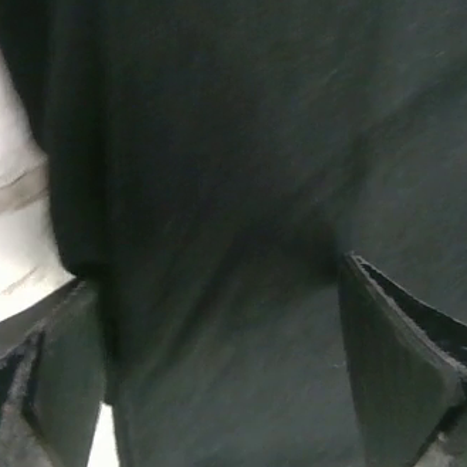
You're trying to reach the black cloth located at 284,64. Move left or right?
right
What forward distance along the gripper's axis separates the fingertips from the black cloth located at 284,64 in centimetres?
3.2 cm
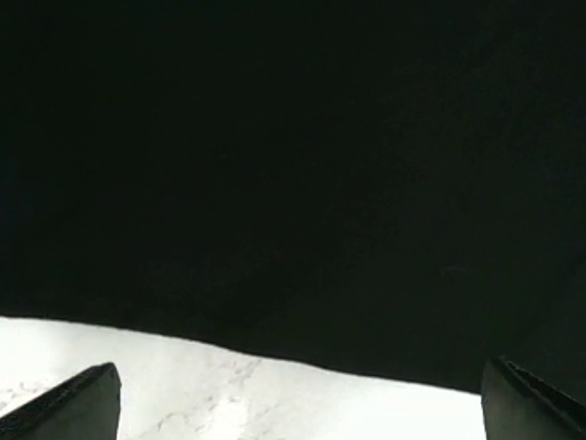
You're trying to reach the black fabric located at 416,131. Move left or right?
right
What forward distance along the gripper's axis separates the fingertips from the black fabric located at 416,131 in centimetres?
5.6 cm
